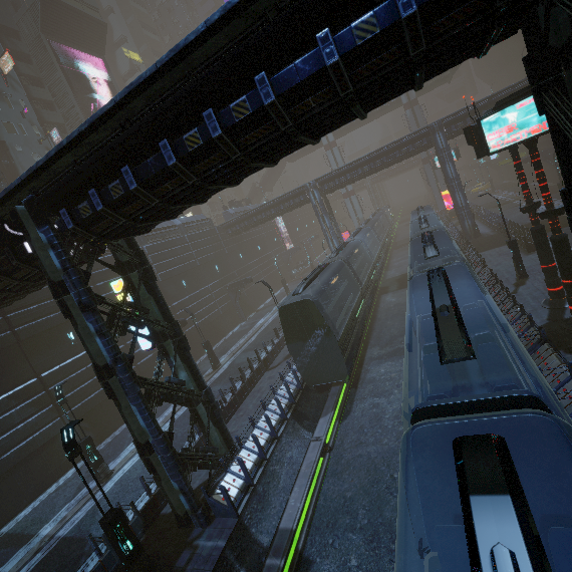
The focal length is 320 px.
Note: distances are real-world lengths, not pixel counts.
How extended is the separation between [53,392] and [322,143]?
52.4 m

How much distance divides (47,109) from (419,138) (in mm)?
45813

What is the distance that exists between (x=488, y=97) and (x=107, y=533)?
38992 mm

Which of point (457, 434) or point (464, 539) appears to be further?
point (457, 434)

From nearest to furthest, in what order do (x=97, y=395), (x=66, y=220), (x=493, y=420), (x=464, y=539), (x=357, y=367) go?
1. (x=464, y=539)
2. (x=493, y=420)
3. (x=66, y=220)
4. (x=357, y=367)
5. (x=97, y=395)

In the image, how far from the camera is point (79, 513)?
1540cm

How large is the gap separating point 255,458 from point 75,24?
57.5 m

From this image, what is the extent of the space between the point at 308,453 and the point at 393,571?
16.5 ft

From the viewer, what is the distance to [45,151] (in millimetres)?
37497

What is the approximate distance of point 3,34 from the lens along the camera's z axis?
38975mm

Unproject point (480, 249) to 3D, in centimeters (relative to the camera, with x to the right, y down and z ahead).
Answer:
(1728, -330, 2810)

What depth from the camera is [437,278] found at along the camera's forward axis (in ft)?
31.6

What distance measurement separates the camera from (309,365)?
1692 cm

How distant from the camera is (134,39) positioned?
67.8 meters

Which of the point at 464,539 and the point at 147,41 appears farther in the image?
the point at 147,41

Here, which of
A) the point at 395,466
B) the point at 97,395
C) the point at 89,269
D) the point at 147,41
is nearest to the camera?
the point at 89,269

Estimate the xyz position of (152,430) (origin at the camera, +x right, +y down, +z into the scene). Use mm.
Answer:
(-4354, 4672, 10717)

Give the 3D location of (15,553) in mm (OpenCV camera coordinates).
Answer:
(-11724, 11579, 14570)

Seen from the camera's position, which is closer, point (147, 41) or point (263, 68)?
point (263, 68)

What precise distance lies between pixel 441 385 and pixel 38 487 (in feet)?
74.4

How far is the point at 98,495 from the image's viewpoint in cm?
1618

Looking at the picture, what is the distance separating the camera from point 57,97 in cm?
4134

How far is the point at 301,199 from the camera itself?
1448 inches
